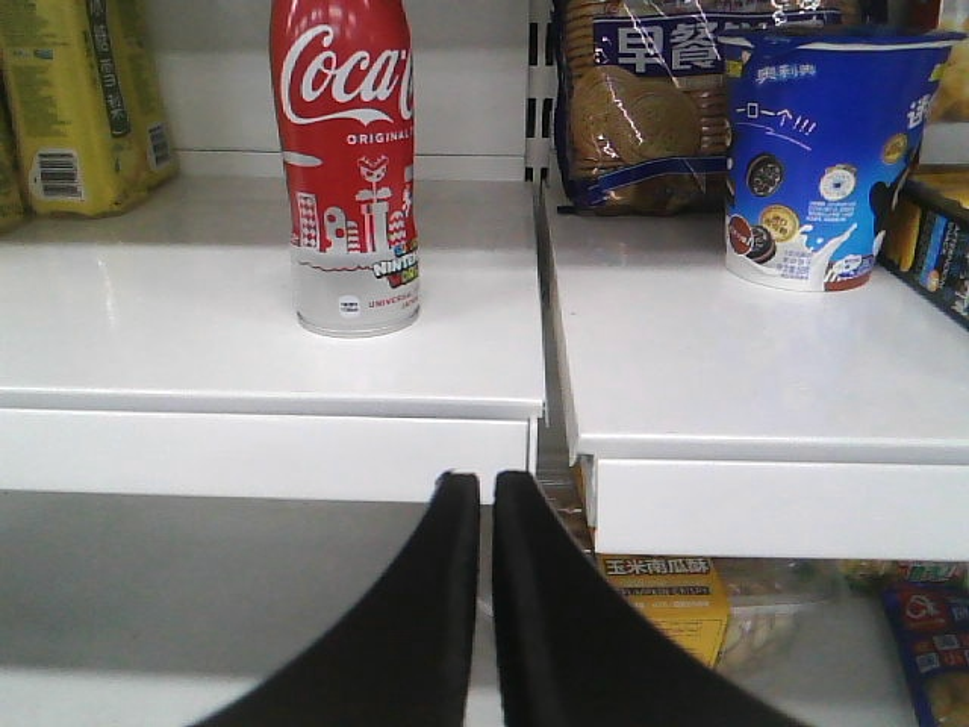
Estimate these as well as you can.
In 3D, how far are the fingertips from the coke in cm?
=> about 19.1 cm
